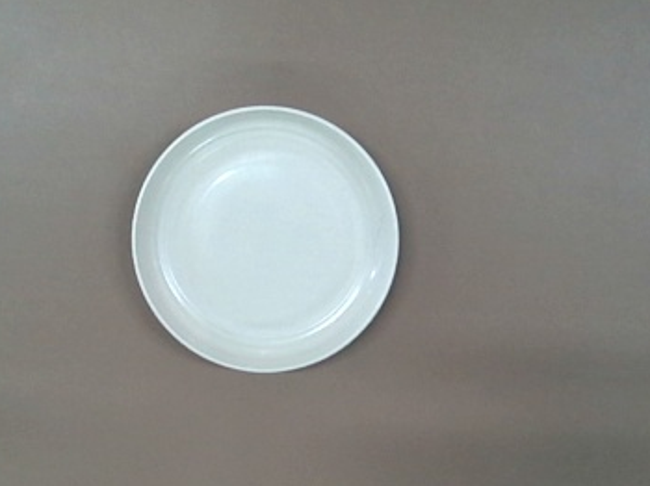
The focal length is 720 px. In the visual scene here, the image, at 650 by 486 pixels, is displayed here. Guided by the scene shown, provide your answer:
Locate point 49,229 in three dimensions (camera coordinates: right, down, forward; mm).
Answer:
(-215, -11, 552)

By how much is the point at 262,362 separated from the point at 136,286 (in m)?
0.117

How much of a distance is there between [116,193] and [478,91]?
285 millimetres

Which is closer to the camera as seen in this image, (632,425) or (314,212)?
(314,212)

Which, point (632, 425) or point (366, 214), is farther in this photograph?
point (632, 425)

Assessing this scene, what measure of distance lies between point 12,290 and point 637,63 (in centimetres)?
51.0

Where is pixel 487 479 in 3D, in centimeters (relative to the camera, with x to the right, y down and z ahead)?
(13.5, 19.7, 58.8)

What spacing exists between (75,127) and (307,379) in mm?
266

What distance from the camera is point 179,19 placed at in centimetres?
54.2

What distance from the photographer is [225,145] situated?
54.3 centimetres

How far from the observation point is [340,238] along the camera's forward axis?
0.558 m

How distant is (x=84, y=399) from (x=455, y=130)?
0.363 meters

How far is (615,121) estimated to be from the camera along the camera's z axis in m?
0.568

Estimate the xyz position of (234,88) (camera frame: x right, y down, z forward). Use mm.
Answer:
(-68, -115, 549)

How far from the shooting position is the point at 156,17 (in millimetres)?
541

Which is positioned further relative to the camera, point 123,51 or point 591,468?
point 591,468

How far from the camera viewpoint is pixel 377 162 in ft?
1.838

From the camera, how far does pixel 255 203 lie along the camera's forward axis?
1.813 feet

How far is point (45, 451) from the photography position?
1.868ft

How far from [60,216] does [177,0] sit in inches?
7.24

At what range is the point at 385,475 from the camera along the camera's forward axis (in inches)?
23.01
